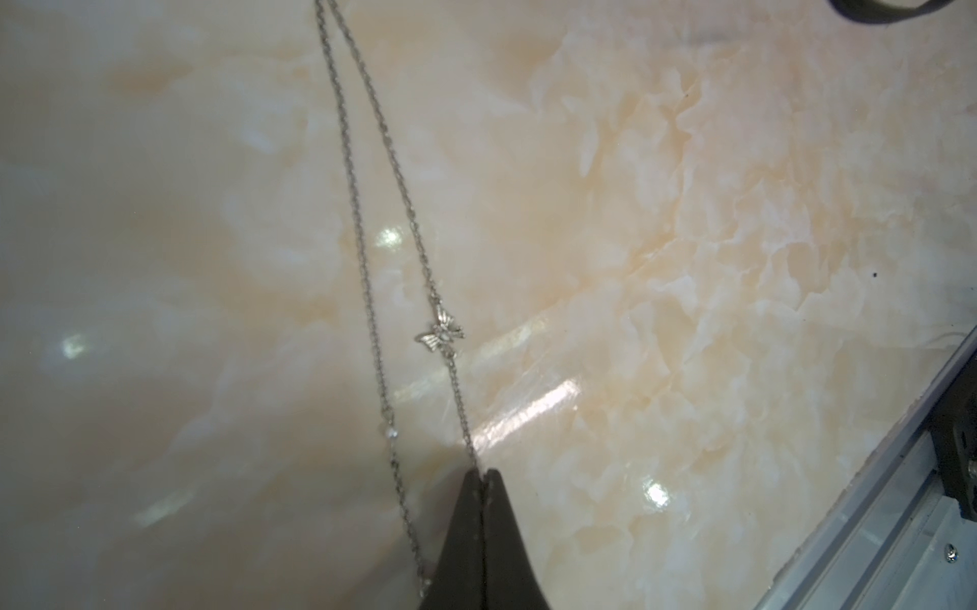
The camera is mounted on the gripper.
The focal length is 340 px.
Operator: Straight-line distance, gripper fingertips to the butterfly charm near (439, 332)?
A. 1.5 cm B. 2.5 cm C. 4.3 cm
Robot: C
